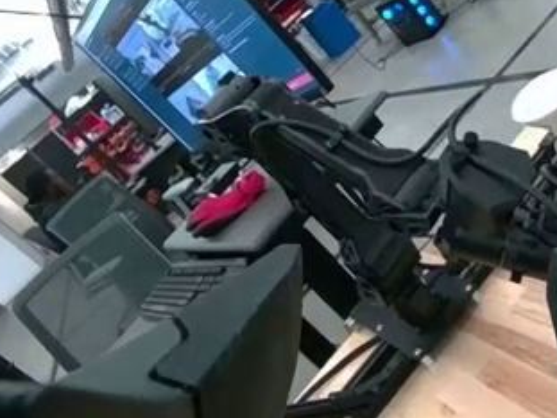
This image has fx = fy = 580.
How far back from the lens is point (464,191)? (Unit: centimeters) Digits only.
45.4
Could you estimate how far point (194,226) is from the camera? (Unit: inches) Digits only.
54.0
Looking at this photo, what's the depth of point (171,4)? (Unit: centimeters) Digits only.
111.3
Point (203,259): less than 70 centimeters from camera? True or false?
false
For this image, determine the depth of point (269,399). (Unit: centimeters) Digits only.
8.8
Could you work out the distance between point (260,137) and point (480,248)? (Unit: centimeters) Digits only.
26.3
